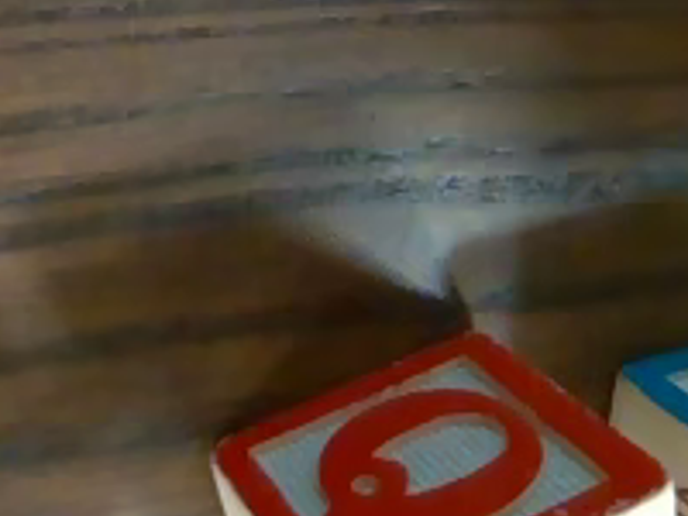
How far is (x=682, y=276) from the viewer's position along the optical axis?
0.400 feet

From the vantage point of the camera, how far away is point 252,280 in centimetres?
9.9

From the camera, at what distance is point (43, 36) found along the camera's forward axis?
3.29 inches

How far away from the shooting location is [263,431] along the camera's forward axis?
0.327 feet

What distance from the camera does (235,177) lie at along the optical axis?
0.095 m

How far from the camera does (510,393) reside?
9.9 cm

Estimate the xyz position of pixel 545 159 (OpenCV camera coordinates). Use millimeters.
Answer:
(19, -9, 108)

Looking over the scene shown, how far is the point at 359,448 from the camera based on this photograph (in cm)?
9.6

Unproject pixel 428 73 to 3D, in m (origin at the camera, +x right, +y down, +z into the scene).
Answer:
(0.007, -0.016, 0.099)

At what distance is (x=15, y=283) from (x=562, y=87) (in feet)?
0.172

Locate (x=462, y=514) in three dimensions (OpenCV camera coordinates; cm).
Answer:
(0.9, 2.1, 8.8)

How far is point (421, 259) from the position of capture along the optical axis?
4.18 inches

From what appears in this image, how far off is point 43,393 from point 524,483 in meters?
0.041

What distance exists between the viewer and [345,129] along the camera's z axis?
0.320ft
